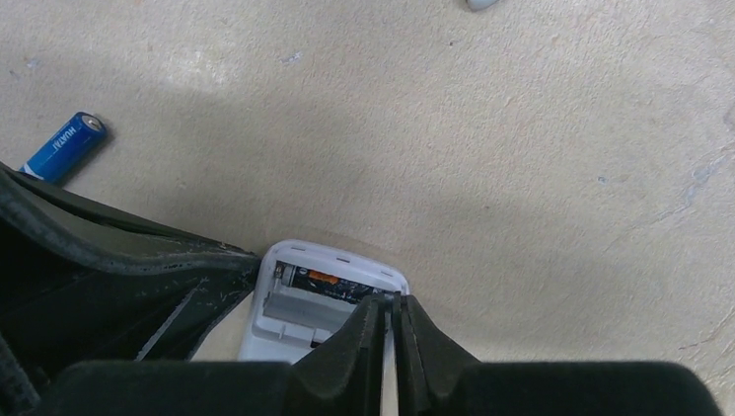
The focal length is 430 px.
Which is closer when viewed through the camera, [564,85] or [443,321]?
[564,85]

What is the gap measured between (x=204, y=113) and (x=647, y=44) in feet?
0.504

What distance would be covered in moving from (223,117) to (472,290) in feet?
0.364

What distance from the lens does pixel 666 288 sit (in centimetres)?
15.6

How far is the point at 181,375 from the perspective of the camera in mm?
34

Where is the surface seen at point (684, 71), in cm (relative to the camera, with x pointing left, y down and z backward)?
(-10.8, -4.7, -14.0)

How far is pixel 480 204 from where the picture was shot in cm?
15.5

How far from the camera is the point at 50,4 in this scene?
0.151 metres

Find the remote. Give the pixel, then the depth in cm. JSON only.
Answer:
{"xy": [282, 327], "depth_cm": 15.5}

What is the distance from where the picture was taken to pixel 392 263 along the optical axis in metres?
0.162

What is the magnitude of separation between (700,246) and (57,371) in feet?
0.659

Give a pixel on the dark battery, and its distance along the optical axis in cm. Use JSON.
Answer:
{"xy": [313, 278], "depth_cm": 15.1}

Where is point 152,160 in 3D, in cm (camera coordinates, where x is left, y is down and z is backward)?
(7.8, -1.7, -16.0)

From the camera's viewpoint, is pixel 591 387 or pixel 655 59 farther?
pixel 655 59

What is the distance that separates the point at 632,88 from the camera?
142mm

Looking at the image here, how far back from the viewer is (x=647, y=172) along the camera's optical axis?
148mm

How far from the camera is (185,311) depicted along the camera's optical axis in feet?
0.406

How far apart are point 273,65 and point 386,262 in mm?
80

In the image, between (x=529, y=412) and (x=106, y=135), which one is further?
(x=106, y=135)
